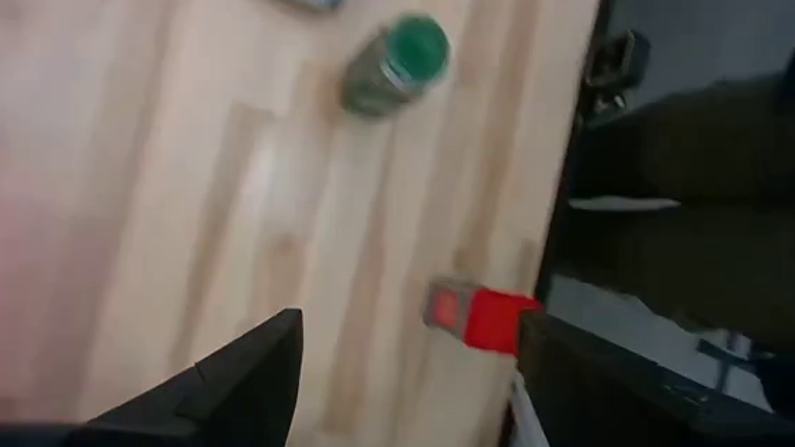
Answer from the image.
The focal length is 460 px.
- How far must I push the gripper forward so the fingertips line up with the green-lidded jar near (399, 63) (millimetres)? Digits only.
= 209
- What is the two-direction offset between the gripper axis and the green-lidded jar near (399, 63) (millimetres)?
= right 7; up 66
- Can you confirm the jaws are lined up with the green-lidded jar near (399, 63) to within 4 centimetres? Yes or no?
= no
